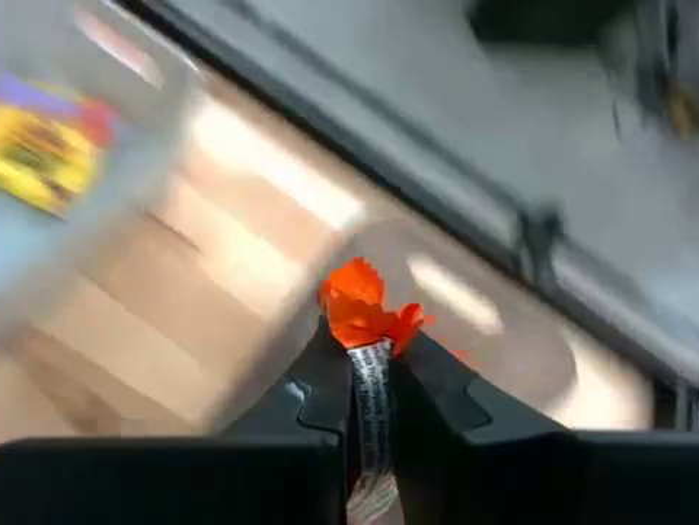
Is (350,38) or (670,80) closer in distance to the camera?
(350,38)

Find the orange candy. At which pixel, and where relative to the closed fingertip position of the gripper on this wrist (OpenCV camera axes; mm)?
(367,309), offset (-2, -8, -15)

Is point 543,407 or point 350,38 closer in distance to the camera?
point 543,407

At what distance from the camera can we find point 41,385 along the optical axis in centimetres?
22.9

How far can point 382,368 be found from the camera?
8.5cm

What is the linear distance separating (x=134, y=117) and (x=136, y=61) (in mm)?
38

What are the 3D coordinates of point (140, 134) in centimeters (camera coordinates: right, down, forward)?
(-13.6, -8.3, 30.2)

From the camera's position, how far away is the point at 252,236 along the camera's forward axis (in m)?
0.31

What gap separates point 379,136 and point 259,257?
0.452 feet

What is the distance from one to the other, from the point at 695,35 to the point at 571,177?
63.72 inches

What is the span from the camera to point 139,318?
0.26m

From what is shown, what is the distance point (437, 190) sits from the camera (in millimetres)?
361

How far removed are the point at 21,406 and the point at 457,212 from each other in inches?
11.68

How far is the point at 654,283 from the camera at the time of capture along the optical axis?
1.75 m

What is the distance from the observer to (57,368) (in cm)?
23.5

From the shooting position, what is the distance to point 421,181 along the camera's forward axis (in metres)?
0.36

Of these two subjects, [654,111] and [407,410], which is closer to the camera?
[407,410]

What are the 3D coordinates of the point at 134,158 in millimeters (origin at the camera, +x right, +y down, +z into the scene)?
(-138, -67, 299)
